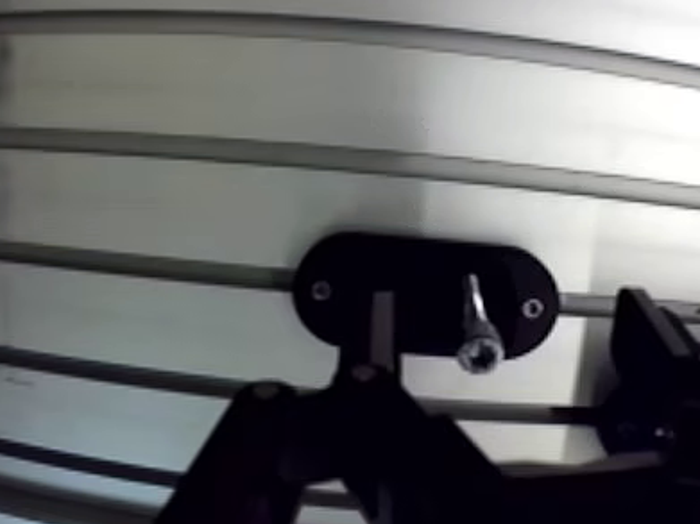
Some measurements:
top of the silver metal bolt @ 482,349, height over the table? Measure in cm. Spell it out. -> Five centimetres.
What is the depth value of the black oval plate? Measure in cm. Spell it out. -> Twenty-six centimetres.
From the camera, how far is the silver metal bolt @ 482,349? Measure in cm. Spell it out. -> Twenty-three centimetres.
